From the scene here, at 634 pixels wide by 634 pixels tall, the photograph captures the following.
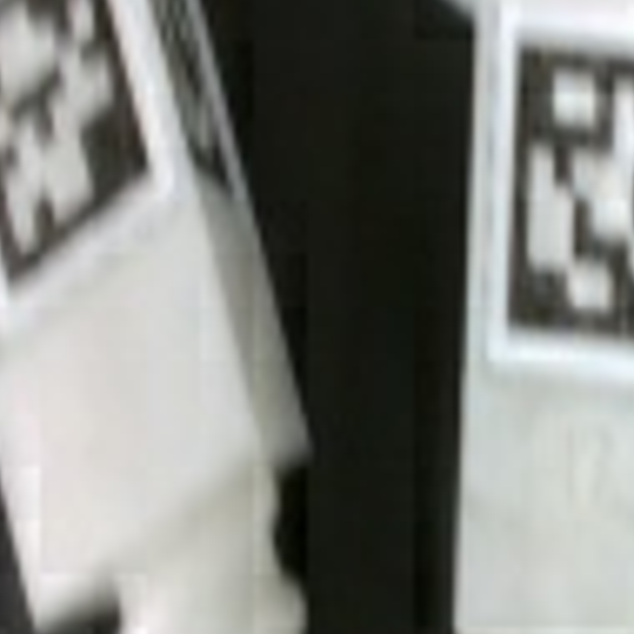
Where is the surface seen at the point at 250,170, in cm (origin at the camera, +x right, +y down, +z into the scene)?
(-1.0, -1.2, 16.0)

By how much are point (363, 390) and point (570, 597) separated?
45 millimetres

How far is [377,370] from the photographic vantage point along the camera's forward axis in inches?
6.15

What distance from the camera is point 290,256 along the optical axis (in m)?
0.159

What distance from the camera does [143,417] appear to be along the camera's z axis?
5.27 inches

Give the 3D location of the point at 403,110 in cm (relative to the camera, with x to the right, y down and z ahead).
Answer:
(1.3, -1.7, 15.6)

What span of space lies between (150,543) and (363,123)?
47mm

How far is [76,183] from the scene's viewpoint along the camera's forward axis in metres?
0.135

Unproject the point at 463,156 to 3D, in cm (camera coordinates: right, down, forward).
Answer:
(2.1, -1.3, 15.4)

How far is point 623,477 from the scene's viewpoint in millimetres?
118

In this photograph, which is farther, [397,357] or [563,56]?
[397,357]

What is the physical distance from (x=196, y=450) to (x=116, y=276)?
15 mm

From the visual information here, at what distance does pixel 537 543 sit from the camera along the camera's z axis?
0.120 meters

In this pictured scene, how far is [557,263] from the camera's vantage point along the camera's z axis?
0.120 m

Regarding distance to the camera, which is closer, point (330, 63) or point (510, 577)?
point (510, 577)

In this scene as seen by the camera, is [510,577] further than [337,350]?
No

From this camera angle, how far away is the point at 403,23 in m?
0.156

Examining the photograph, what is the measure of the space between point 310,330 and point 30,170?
4.1cm

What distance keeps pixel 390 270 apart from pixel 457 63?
0.020 metres

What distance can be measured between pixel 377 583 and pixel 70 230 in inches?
2.04

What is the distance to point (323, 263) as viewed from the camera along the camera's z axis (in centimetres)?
15.8
